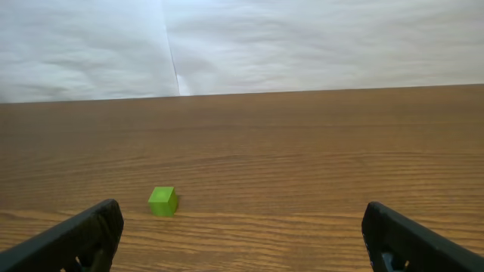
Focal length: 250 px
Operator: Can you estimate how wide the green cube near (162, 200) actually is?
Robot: Approx. 3.7 cm
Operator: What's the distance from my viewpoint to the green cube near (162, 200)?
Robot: Approx. 30.8 cm
